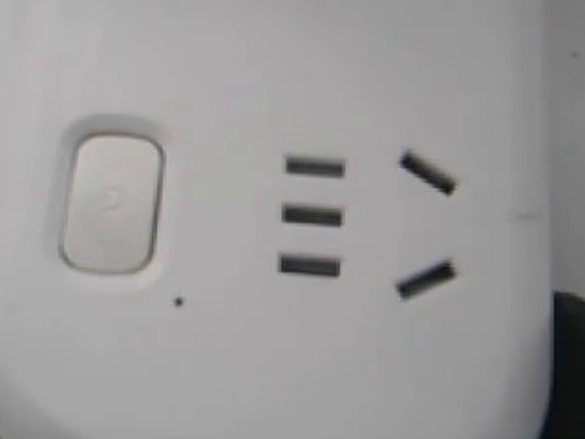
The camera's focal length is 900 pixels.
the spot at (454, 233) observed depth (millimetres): 103
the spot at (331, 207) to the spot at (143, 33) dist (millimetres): 31
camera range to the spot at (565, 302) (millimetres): 111
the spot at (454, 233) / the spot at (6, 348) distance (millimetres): 51
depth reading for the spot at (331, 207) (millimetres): 103
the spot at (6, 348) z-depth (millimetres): 96
